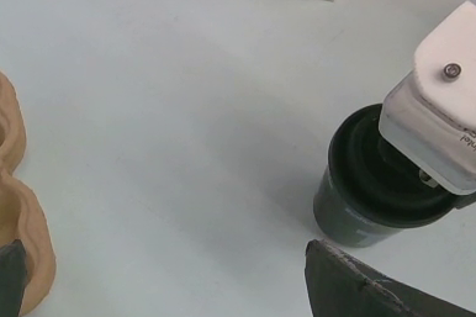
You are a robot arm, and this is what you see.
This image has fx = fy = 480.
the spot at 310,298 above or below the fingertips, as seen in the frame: below
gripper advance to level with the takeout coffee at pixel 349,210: 11.4 cm
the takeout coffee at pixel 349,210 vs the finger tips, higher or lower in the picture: higher
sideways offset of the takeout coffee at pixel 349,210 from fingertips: 12.1 cm right
